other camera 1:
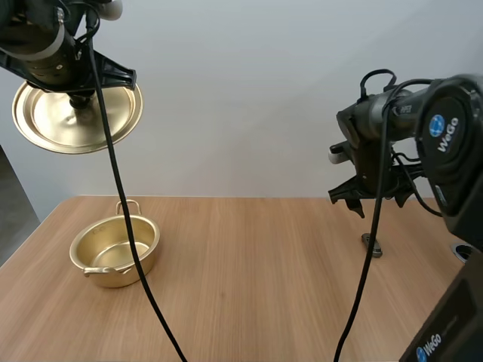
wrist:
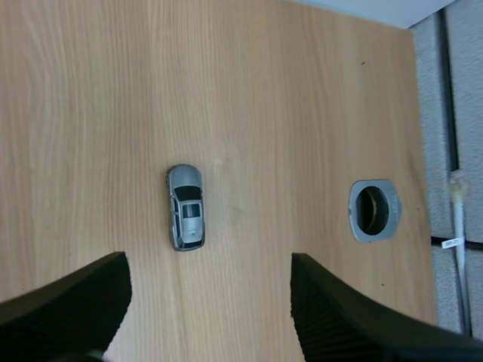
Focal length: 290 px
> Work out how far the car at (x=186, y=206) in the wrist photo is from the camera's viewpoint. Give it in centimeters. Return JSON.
{"result_cm": 22.3}
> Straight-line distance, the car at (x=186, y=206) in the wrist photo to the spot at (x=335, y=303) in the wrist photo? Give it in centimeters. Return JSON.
{"result_cm": 16.4}
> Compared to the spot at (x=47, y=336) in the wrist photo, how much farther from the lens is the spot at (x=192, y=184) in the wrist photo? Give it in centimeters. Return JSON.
{"result_cm": 16.0}
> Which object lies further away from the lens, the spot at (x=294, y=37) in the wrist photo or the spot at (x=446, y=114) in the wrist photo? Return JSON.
{"result": "spot at (x=446, y=114) in the wrist photo"}
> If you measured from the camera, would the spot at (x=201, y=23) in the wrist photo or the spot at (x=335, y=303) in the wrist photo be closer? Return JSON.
{"result": "spot at (x=335, y=303) in the wrist photo"}
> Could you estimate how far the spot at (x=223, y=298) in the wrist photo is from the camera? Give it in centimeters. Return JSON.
{"result_cm": 25.5}
